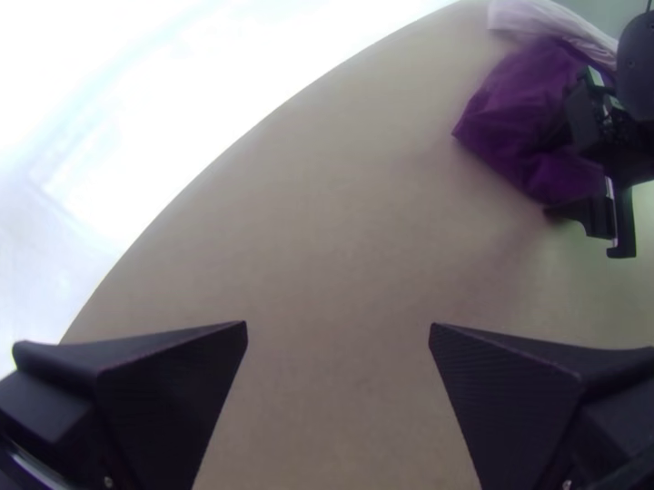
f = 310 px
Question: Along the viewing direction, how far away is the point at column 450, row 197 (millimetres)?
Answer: approximately 286 millimeters

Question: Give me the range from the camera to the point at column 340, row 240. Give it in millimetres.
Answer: approximately 290 millimeters

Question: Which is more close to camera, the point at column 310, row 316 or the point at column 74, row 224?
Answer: the point at column 310, row 316

